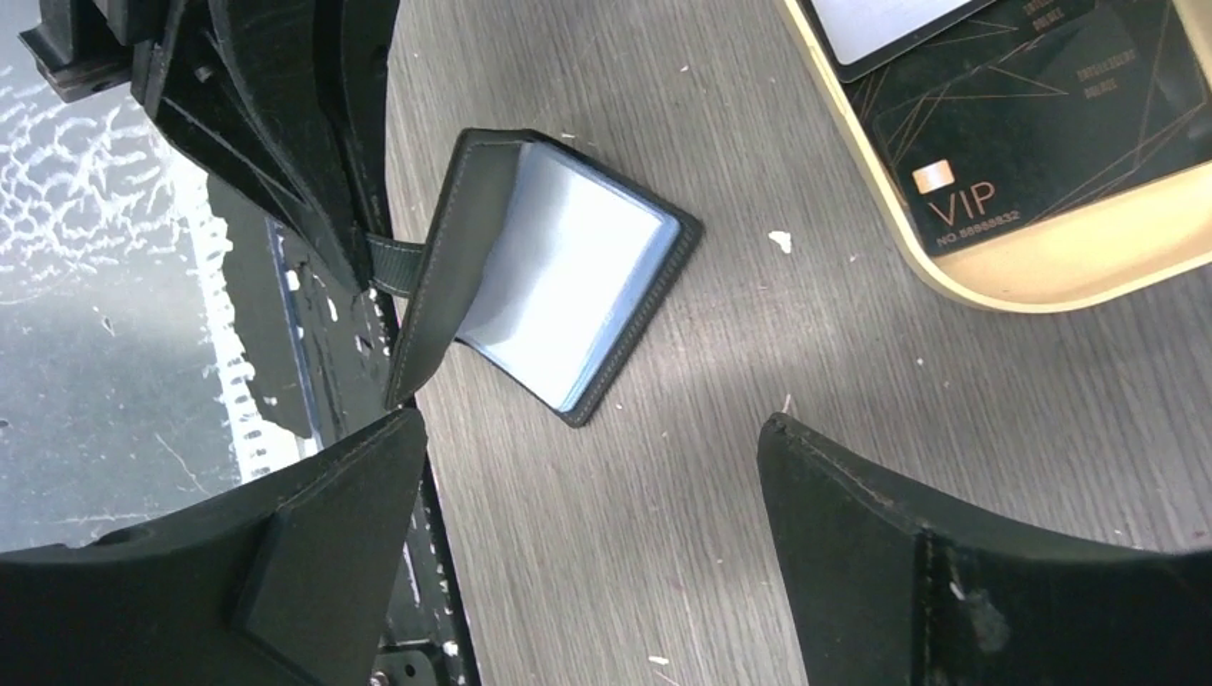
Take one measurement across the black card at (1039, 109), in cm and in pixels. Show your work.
Real span ≈ 5.4 cm
Endpoints: (1018, 50), (1075, 207)
Span in the image = √((1075 − 1018)² + (207 − 50)²) = 167 px
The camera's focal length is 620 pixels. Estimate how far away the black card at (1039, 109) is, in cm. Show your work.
Distance from the camera = focal length × real span ÷ span in the image = 620 × 5.4 ÷ 167 = 20.0 cm
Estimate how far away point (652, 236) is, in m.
0.25
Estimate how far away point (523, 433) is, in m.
0.29
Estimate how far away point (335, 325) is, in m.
0.33
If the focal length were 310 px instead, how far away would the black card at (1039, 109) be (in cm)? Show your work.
Distance from the camera = focal length × real span ÷ span in the image = 310 × 5.4 ÷ 167 = 10.0 cm
